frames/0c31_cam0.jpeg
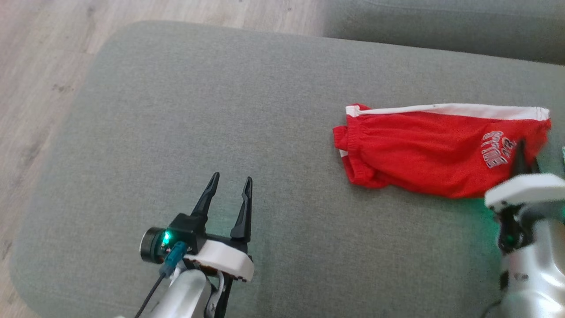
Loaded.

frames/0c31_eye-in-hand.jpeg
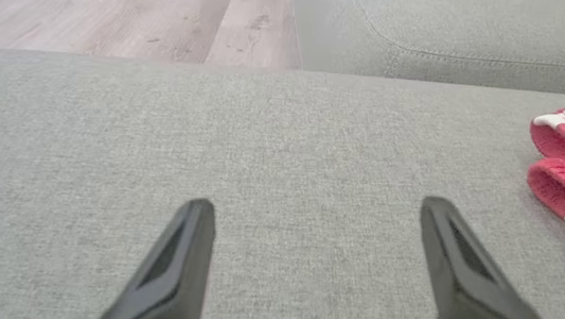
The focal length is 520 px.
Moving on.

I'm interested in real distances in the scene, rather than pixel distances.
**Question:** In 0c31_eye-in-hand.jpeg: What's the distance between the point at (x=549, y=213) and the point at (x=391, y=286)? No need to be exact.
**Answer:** Roughly 99 mm

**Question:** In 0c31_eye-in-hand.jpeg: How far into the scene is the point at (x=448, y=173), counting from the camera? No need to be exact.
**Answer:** Roughly 264 mm

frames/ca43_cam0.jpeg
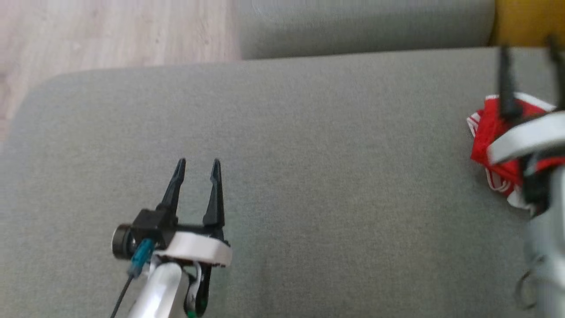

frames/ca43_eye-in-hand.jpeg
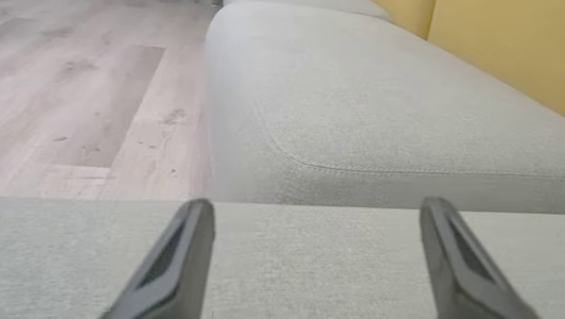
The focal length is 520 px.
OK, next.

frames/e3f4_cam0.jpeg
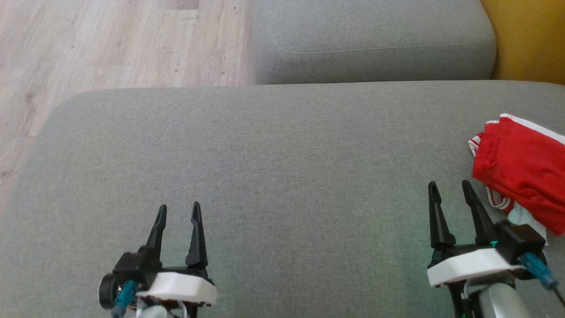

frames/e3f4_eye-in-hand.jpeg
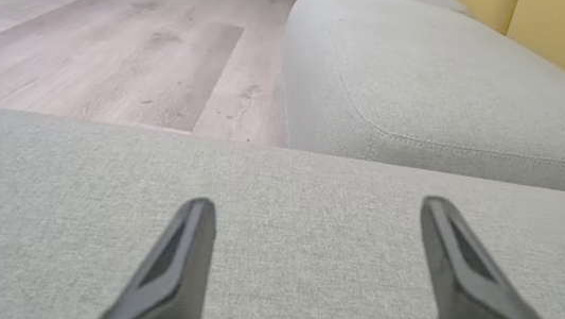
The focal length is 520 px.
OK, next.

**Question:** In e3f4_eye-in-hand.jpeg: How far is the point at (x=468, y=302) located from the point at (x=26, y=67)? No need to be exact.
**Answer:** Roughly 1621 mm

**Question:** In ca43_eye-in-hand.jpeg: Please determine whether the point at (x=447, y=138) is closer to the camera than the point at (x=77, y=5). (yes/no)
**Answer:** Yes

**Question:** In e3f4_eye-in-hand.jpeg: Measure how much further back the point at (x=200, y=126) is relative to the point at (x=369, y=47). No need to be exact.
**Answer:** Roughly 441 mm

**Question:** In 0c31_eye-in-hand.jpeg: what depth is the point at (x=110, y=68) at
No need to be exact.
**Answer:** Roughly 377 mm

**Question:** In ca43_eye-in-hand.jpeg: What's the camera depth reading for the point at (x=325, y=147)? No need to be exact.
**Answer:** Roughly 598 mm

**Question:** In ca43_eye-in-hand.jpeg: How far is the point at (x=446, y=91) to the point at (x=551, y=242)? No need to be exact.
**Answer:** Roughly 445 mm

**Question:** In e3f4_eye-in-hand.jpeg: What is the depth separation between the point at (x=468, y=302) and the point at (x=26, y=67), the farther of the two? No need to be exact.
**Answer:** Roughly 1413 mm

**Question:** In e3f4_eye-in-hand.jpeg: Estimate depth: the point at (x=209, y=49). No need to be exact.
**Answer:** Roughly 1936 mm

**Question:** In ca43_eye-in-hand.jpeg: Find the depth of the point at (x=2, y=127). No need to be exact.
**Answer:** Roughly 1340 mm

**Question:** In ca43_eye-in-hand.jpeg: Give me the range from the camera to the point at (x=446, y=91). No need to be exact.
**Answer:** Roughly 792 mm

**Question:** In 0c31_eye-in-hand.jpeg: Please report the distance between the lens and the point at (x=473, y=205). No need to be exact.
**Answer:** Roughly 242 mm

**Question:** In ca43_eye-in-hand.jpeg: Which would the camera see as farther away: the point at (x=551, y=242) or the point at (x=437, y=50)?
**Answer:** The point at (x=437, y=50)

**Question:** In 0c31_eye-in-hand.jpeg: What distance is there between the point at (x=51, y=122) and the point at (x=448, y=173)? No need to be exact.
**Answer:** Roughly 217 mm

